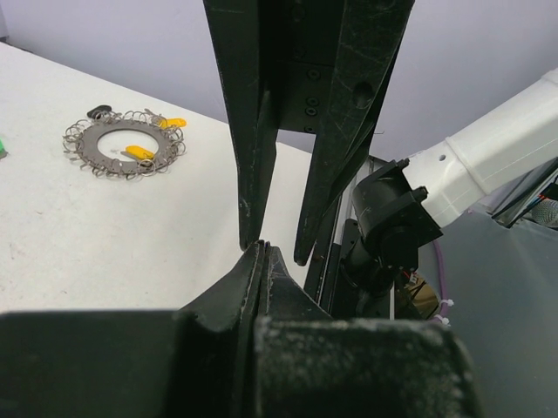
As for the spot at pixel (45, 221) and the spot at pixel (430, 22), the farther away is the spot at pixel (430, 22).
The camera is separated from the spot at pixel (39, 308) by 310 mm.
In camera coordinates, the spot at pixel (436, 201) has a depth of 306 mm.
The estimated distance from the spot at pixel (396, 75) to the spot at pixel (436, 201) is 333 mm.
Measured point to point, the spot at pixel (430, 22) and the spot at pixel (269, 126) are 481 mm apart.
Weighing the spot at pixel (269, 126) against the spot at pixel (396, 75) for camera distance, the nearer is the spot at pixel (269, 126).
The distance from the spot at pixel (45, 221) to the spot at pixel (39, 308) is 113 mm.
